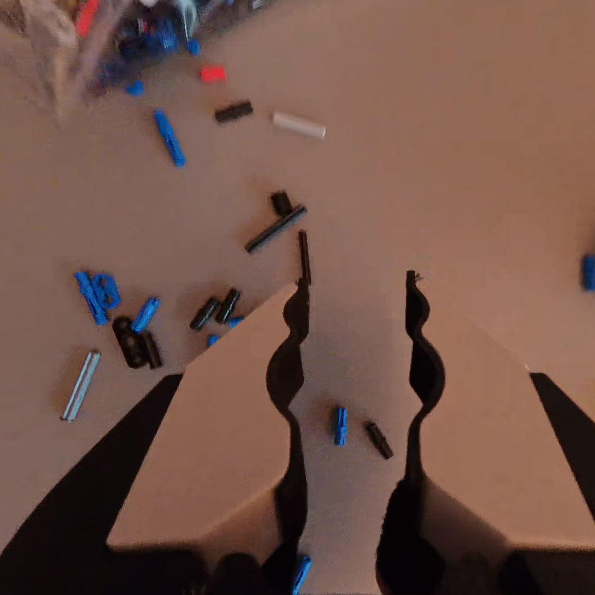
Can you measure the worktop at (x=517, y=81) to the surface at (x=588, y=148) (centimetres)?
4.4 cm
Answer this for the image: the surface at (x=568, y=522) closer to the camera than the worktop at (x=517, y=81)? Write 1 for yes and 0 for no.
1
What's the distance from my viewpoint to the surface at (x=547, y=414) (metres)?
0.077 m
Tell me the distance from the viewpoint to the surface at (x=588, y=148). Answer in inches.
7.4 in
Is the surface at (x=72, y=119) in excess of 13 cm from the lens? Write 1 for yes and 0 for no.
1
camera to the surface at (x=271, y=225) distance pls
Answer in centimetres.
20.1 cm
